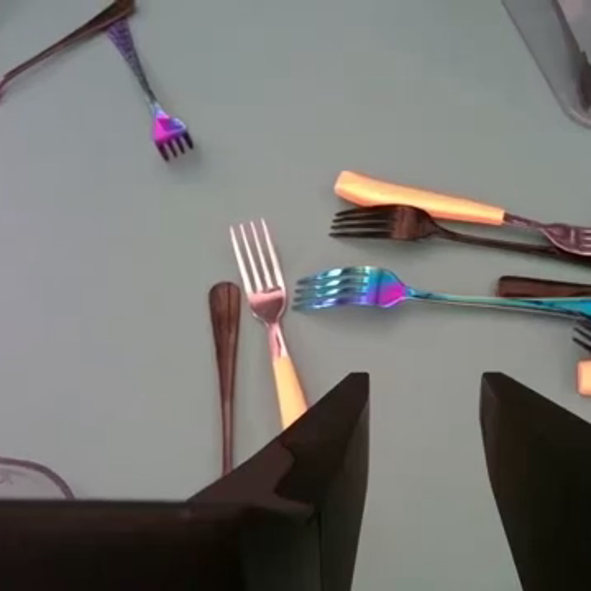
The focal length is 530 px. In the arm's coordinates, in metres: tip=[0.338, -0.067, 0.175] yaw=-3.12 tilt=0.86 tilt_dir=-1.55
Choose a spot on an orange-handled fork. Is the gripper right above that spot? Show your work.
Orange-handled fork: at (274, 335)
Where the gripper would land: (397, 513)
Offset right in the picture ≈ -0.069 m
Offset up in the picture ≈ 0.097 m
Picture right, in the arm's axes = (cos(yaw), sin(yaw)) = (cos(-3.12), sin(-3.12)) = (-1.000, -0.022)
Picture up, in the arm's axes = (-sin(yaw), cos(yaw)) = (0.022, -1.000)
Move = offset right × picture right + offset up × picture up = -0.069 × (-1.000, -0.022) + 0.097 × (0.022, -1.000) = (0.071, -0.095) m
New position = tip + move = (0.338, -0.067) + (0.071, -0.095) = (0.409, -0.162) m
Distance to move = √(0.071² + (-0.095)²) = 0.119 m
Lined up (within 0.02 m)? 0.119 ≥ 0.02, so no
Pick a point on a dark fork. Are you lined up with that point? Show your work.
Dark fork: at (225, 370)
Where the gripper would land: (397, 513)
Offset right in the picture ≈ -0.096 m
Offset up in the picture ≈ 0.076 m
Picture right, in the arm's axes = (cos(yaw), sin(yaw)) = (cos(-3.12), sin(-3.12)) = (-1.000, -0.022)
Picture up, in the arm's axes = (-sin(yaw), cos(yaw)) = (0.022, -1.000)
Move = offset right × picture right + offset up × picture up = -0.096 × (-1.000, -0.022) + 0.076 × (0.022, -1.000) = (0.098, -0.074) m
New position = tip + move = (0.338, -0.067) + (0.098, -0.074) = (0.436, -0.141) m
Distance to move = √(0.098² + (-0.074)²) = 0.123 m
Lined up (within 0.02 m)? 0.123 ≥ 0.02, so no
